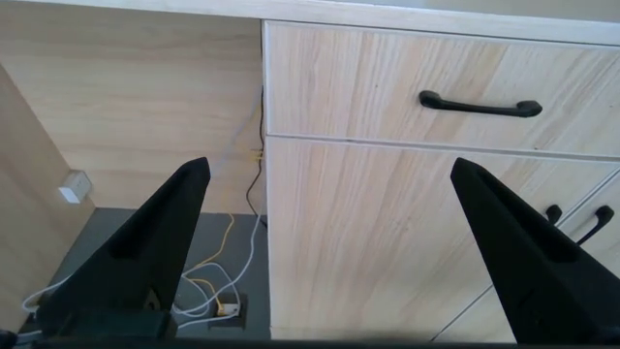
**How far is the spot at (296, 113) from where the picture was taken (mm)?**
313 mm

**Find the depth of the cabinet drawer at (388, 79). Answer in mm.**
282 mm

**I need to know: is the spot at (313, 245) over 200 mm from the camera?**
Yes

**quick q: the spot at (540, 304) farther from cam than the spot at (312, 79)?**
No

**Which is farther from the spot the photo was taken from, the spot at (218, 139) or the spot at (270, 73)?**
The spot at (218, 139)

**Kindly provide the distance between the spot at (218, 139) and the cabinet drawer at (388, 79). Answer in mm.**
840 mm

**200 mm: is the spot at (439, 216) farther than that from the camera?**
Yes

